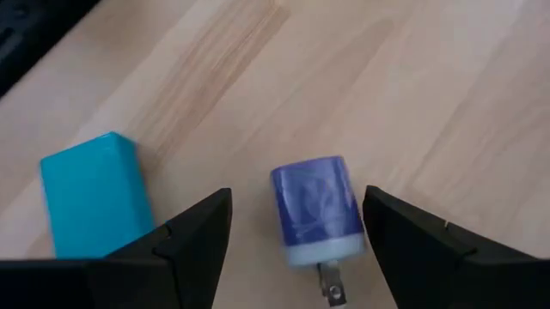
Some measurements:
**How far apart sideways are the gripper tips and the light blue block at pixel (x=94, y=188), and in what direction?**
Just about 8.1 cm to the left.

